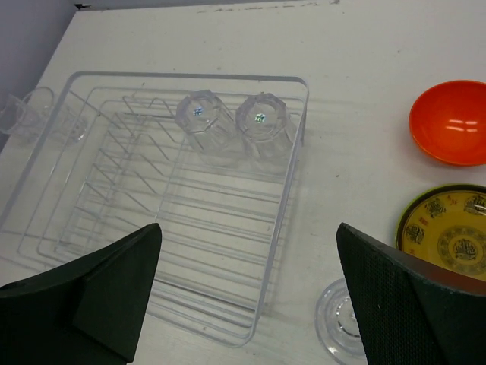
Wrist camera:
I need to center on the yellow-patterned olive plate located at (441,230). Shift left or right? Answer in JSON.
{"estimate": "right"}

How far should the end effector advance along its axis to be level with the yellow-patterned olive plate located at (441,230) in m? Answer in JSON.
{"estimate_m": 0.103}

